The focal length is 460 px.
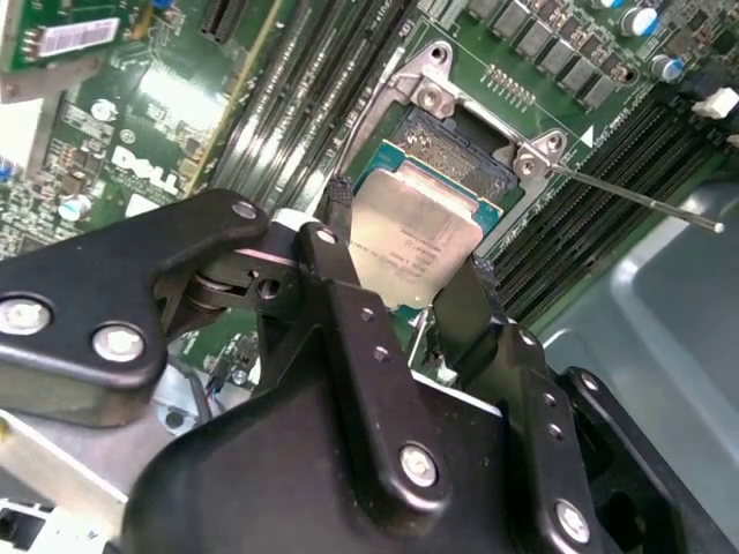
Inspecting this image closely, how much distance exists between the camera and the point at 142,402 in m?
0.062

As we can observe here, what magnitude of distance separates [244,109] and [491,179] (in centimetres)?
9.7

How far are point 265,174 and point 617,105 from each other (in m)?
0.134

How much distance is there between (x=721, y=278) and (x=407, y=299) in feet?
0.376

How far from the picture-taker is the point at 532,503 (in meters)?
0.067

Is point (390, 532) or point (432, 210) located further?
point (432, 210)

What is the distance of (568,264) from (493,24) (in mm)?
105

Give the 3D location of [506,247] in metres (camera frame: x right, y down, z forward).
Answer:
(0.060, -0.012, 0.200)

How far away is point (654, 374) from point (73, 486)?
180 millimetres

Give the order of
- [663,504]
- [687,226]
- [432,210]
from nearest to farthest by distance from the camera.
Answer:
1. [663,504]
2. [432,210]
3. [687,226]

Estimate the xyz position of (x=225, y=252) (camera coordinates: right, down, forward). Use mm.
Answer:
(-30, -5, 95)

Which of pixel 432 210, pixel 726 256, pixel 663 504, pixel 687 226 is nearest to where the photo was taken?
pixel 663 504

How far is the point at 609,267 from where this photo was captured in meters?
0.205

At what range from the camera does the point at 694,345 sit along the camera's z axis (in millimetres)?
160

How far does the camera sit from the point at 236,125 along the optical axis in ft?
0.556

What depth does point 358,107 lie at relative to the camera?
0.166m

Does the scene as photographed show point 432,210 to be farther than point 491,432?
Yes

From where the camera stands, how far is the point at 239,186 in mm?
181

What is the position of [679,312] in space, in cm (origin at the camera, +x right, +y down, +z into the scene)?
(11.8, 1.4, 17.1)

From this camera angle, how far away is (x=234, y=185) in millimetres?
181

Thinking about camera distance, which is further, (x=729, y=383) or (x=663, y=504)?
(x=729, y=383)

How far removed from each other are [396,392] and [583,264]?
0.522ft

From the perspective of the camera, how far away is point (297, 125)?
169 millimetres
